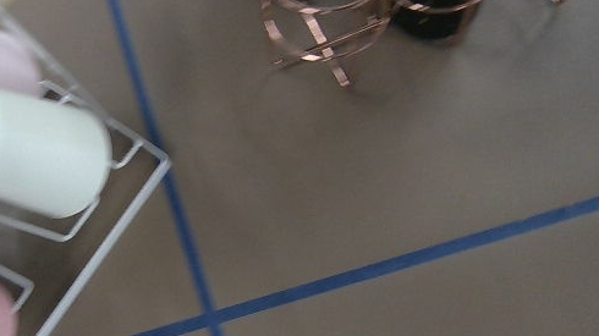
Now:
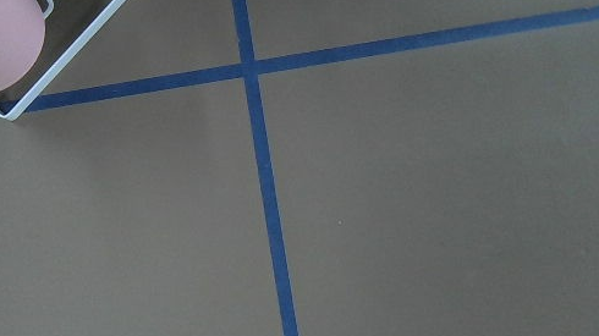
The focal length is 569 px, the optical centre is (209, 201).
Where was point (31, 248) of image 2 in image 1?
out of view
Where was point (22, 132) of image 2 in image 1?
out of view
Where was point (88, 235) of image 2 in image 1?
out of view
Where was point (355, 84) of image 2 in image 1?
[311, 322]
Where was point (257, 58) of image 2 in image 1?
[217, 308]
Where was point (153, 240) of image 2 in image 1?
out of view
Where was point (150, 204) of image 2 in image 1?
out of view
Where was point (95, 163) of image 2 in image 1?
out of view
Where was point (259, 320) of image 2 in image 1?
out of view
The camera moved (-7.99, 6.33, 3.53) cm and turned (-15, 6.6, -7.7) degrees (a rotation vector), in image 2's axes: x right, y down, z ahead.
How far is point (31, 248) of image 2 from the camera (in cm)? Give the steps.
Match in image 1: out of view, so can't triangulate
Depth by eye ~ 39.9 cm
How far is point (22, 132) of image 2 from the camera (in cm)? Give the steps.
Match in image 1: out of view, so can't triangulate
Depth by eye ~ 39.9 cm
